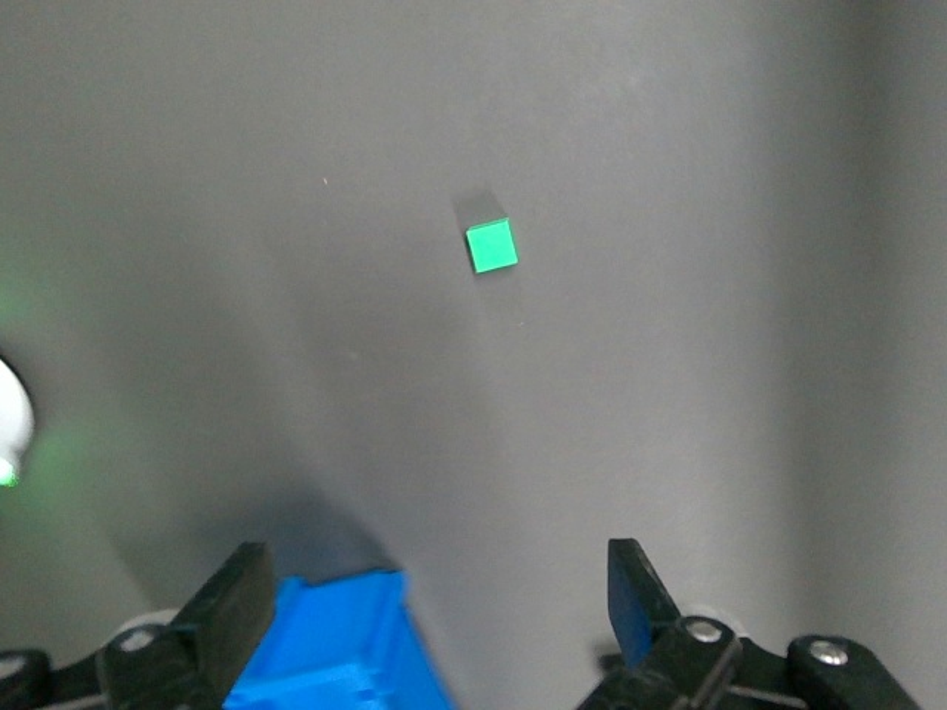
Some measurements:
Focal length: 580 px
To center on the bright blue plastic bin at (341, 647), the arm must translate left.
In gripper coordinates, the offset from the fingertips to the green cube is 21 millimeters right, 132 millimeters up and 321 millimeters forward.
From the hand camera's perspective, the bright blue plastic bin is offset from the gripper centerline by 222 millimeters down.
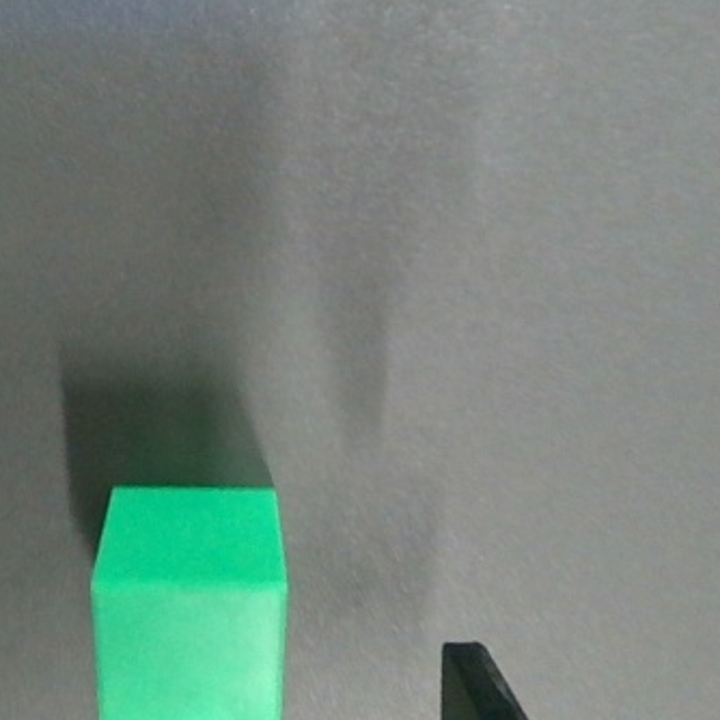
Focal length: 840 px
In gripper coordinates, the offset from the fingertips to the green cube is 1 millimeter left, 28 millimeters up and 12 millimeters back.
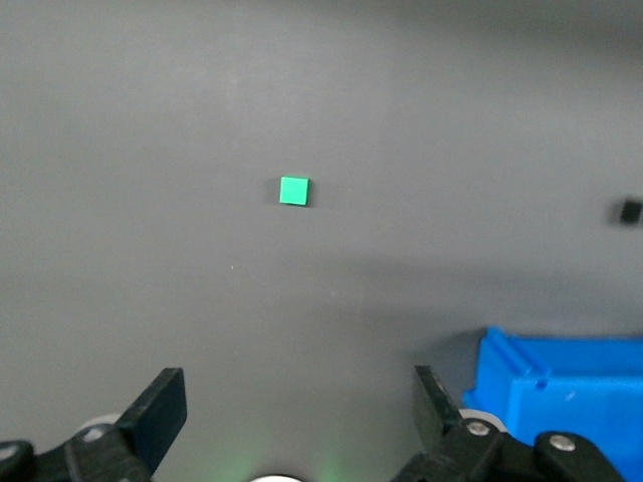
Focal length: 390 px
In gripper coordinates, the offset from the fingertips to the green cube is 33 millimeters left, 101 millimeters up and 382 millimeters forward.
